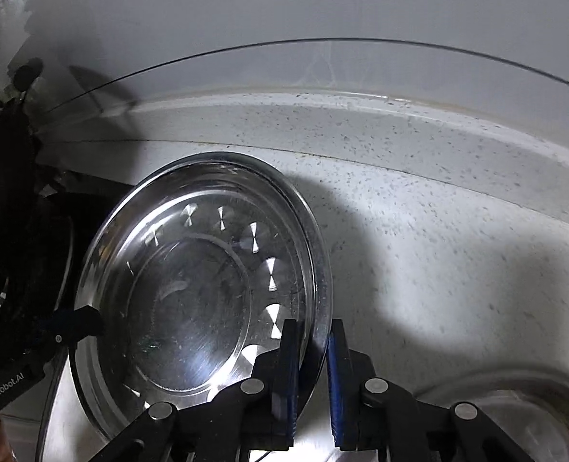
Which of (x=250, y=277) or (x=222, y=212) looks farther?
(x=222, y=212)

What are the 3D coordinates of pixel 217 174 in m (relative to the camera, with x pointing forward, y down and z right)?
(0.171, -0.034, -0.040)

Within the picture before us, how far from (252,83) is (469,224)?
0.568ft

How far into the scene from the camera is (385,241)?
0.169 meters

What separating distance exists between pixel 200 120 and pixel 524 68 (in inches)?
9.45

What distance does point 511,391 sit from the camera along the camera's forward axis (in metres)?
0.100

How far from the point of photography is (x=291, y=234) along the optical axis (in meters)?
0.139

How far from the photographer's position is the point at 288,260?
140 mm

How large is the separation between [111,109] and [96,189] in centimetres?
9.9

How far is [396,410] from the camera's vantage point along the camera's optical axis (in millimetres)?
59

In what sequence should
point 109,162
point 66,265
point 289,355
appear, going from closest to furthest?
point 289,355, point 66,265, point 109,162

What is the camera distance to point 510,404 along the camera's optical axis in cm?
9.6

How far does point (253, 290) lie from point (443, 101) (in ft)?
0.477

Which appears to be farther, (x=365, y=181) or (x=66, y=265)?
(x=66, y=265)

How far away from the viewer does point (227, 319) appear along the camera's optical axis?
0.462 ft

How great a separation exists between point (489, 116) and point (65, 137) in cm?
63.7

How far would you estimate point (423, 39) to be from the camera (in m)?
0.115

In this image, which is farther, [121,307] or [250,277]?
[121,307]

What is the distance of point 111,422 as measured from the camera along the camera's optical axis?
125 millimetres

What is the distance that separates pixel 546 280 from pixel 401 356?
0.102 meters

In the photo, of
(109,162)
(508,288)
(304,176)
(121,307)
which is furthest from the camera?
(109,162)

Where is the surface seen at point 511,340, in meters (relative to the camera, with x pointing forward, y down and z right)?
(0.115, 0.056, 0.121)

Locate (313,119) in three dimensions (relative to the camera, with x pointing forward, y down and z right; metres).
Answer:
(0.182, -0.073, 0.018)
